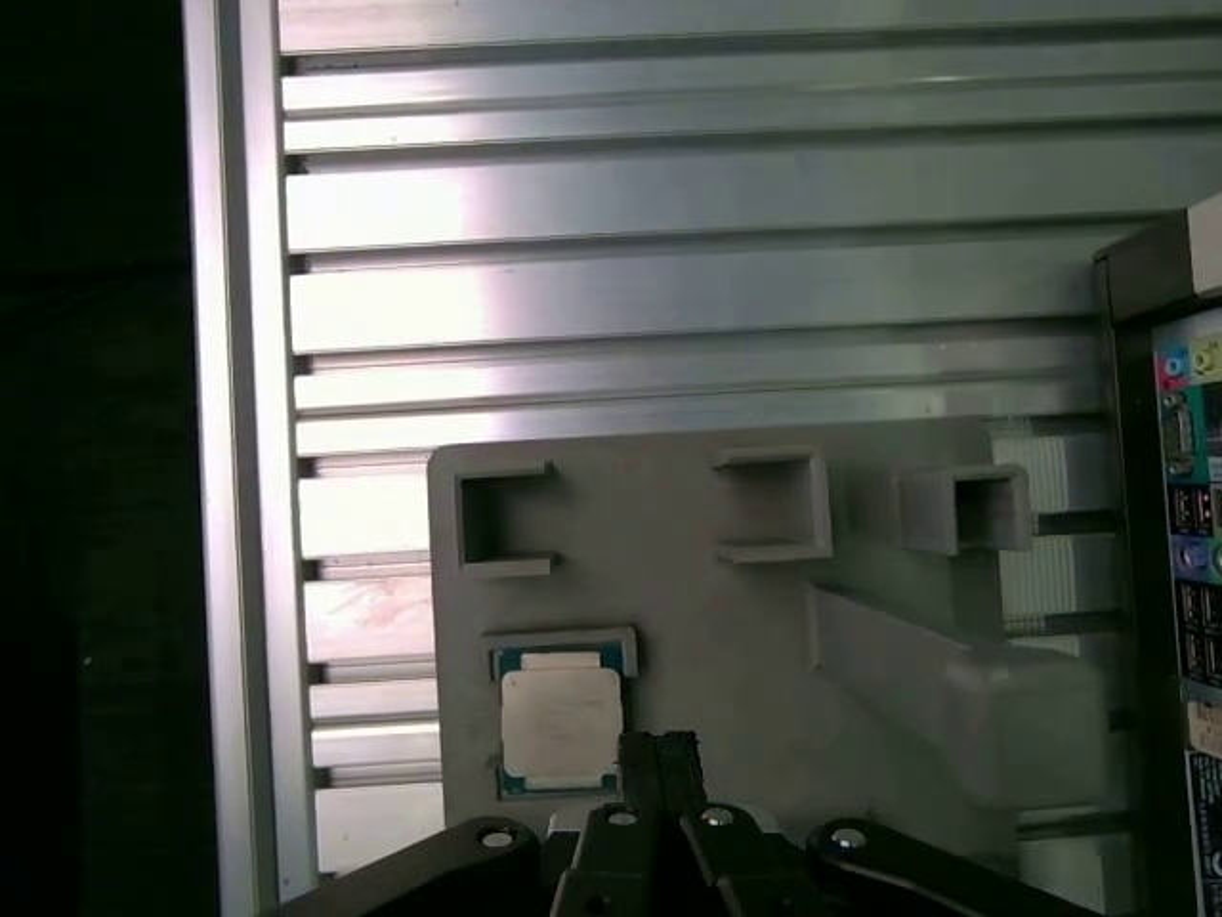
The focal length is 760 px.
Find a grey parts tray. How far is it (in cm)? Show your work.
Location: (783, 593)
Opposite edges: (438, 662), (1001, 636)
Span in pixels = √((1001 - 438)² + (662 - 636)²) = 564 px
Actual span ≈ 21.6 cm
Distance from the camera = focal length × actual span / span in pixels = 760 × 21.6 / 564 = 29.1 cm
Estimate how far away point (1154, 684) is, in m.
0.281
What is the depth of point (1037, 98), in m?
0.303
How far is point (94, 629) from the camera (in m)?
1.106
